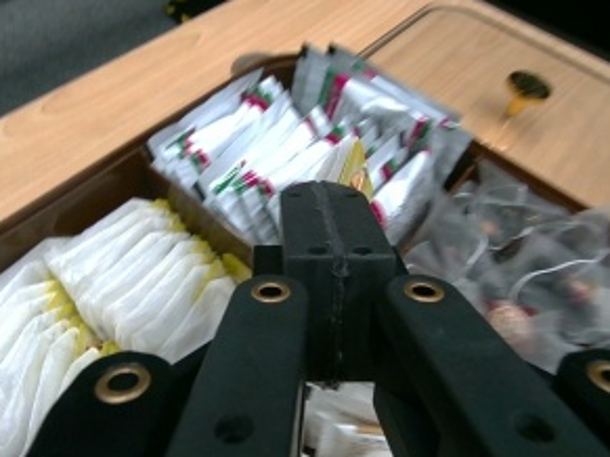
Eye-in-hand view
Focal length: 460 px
Query: How much distance separates the camera from the point at <22, 414>? Give it in cm. Just the number.
Result: 15.7
Query: Which has the larger depth value, the point at <349, 328> or the point at <162, 275>?
Result: point at <162, 275>
Query: depth of the point at <17, 47> relative to the point at <378, 242>, how much more
Give it in cm. Just the number.
Result: 128.8
Query: So how far away from us is the point at <181, 198> in this picture? Give it in cm. Just the number.
Result: 21.6
Query: For this image, determine the depth of the point at <9, 84>. Give it in cm. Just the number.
Result: 129.2
Query: Determine the distance from the point at <378, 242> to the point at <22, 414>. Give it in cm. Just the number.
Result: 14.5
Query: Say how far the point at <17, 47> is from the point at <162, 275>. Give it in cm. Just the number.
Result: 156.6
